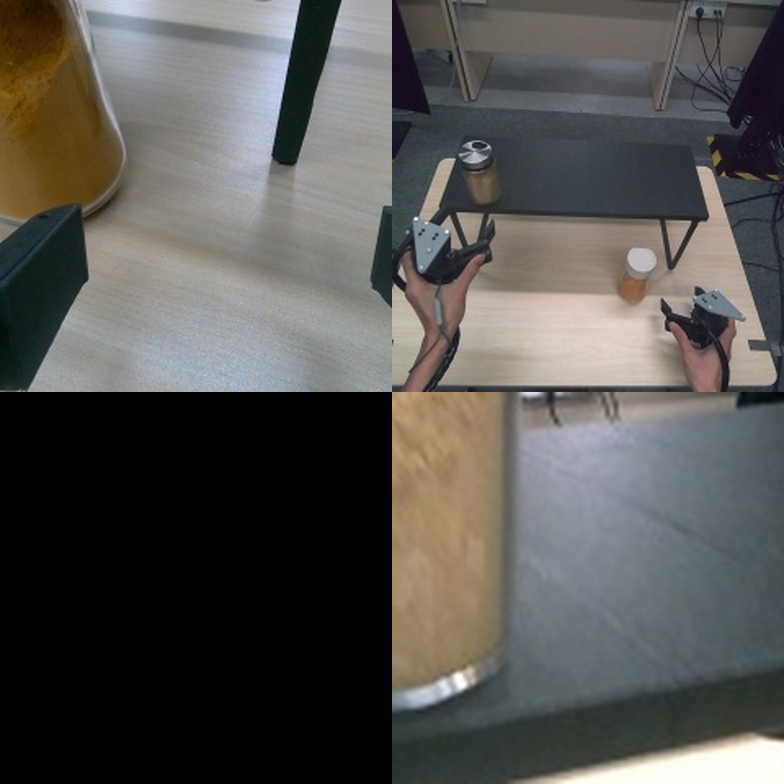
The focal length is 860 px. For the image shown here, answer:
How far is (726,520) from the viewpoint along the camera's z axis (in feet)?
1.127

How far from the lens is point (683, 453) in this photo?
1.451 ft

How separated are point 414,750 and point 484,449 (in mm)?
73

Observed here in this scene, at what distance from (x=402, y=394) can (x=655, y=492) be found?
0.655 feet

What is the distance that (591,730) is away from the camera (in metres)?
0.217

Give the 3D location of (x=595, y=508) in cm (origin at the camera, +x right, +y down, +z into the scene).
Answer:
(0.1, -3.1, 35.2)

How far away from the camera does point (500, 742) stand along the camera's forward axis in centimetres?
20.6

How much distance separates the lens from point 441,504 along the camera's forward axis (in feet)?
0.644

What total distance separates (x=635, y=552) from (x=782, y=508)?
0.257 feet

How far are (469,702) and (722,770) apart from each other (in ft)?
1.196

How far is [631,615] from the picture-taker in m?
0.260

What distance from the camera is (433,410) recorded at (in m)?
0.190

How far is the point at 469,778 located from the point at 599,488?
0.198 meters

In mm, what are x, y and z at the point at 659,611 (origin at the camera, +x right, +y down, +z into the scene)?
(19, 7, 263)

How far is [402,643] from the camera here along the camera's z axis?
200 mm

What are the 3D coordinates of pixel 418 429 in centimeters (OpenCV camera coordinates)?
(-3.8, -3.5, 18.8)

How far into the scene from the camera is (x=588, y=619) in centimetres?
25.4
